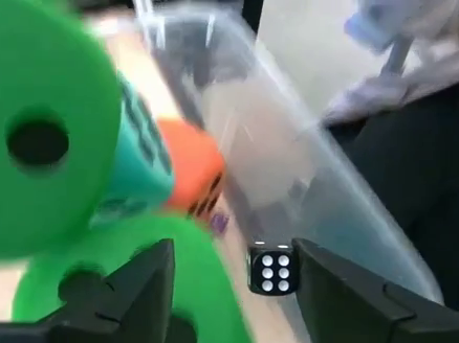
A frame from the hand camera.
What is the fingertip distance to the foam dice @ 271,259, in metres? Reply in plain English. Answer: About 0.014 metres from the foam dice @ 271,259.
